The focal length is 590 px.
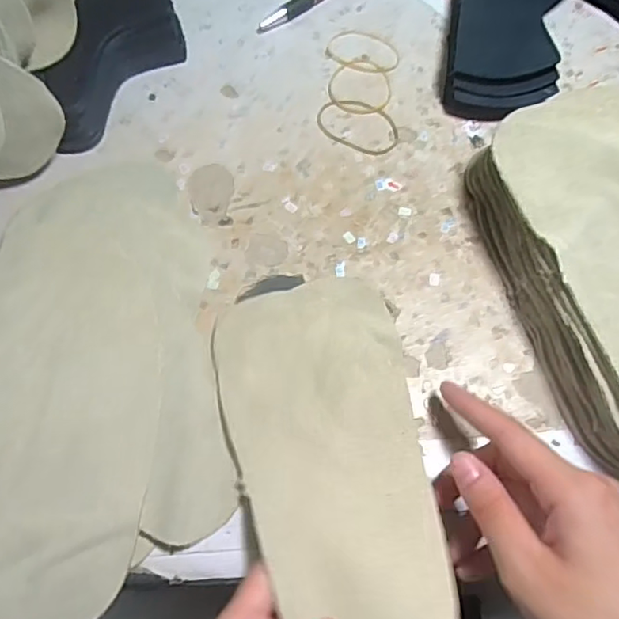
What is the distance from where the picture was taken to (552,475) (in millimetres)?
255

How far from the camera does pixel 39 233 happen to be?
333mm

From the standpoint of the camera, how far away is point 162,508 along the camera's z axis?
0.293 m

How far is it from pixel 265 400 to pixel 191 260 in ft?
0.308

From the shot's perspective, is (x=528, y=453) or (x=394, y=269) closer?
(x=528, y=453)

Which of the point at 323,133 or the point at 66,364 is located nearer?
the point at 66,364

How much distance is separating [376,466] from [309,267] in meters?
0.123

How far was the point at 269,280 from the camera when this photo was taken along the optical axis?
0.349m

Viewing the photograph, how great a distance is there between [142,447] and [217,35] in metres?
0.289

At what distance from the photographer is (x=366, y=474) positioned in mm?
295

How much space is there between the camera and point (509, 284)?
344 mm

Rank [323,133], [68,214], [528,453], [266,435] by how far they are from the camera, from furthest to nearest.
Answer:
1. [323,133]
2. [68,214]
3. [266,435]
4. [528,453]

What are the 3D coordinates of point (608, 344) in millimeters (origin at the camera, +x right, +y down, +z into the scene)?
(144, 17, 285)

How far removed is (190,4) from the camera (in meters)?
0.428

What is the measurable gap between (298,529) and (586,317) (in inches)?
6.82

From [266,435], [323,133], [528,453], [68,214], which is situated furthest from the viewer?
[323,133]

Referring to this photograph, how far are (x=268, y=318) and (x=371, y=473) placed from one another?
10.0cm

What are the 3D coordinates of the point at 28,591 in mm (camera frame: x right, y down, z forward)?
(-132, 133, 279)

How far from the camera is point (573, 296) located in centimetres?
29.5

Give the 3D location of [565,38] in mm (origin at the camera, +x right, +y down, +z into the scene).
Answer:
(180, -190, 416)

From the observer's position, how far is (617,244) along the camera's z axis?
307 millimetres

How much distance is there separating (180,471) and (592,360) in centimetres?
21.2
